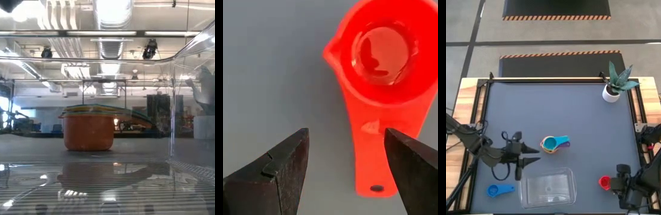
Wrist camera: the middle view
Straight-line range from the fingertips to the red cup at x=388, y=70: 4.9 cm.
